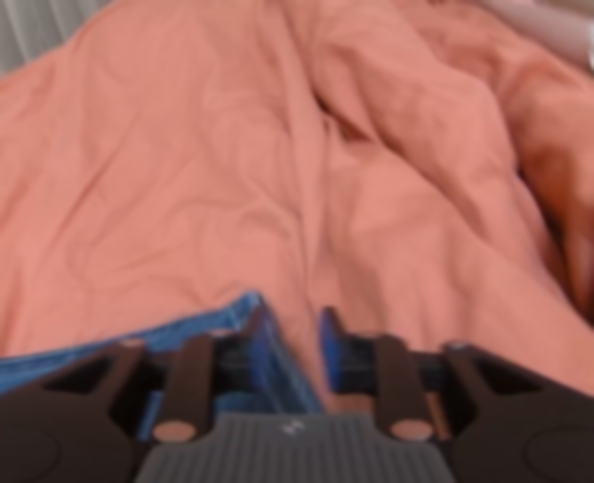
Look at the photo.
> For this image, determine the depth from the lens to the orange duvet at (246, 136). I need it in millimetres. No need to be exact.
Approximately 288 millimetres
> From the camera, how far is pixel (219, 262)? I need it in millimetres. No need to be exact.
Approximately 233 millimetres
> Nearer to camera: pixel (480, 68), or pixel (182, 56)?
Pixel (480, 68)
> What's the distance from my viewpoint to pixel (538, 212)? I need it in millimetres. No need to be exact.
Approximately 217 millimetres
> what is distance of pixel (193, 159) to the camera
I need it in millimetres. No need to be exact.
Approximately 293 millimetres
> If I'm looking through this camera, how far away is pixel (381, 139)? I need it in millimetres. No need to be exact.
Approximately 259 millimetres
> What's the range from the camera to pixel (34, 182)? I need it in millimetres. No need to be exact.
Approximately 321 millimetres
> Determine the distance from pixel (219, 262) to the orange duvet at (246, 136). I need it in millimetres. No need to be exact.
Approximately 105 millimetres
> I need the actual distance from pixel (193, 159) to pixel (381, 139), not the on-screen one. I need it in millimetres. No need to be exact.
Approximately 138 millimetres
